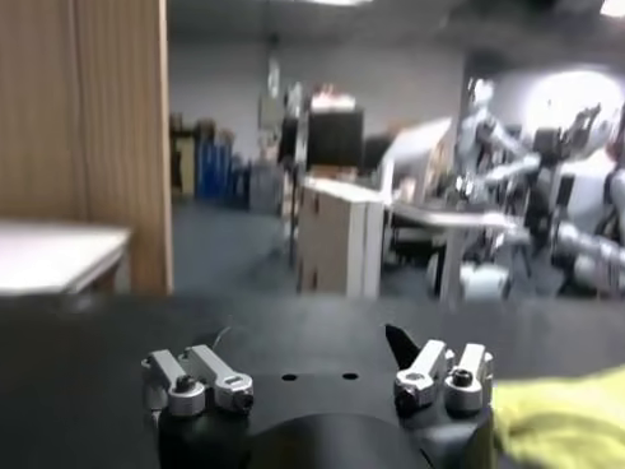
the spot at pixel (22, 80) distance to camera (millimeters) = 1236
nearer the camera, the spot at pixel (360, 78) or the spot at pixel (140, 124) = spot at pixel (140, 124)
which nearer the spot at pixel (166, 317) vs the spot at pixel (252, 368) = spot at pixel (252, 368)
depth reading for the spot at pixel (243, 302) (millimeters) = 515
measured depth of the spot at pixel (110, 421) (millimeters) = 312
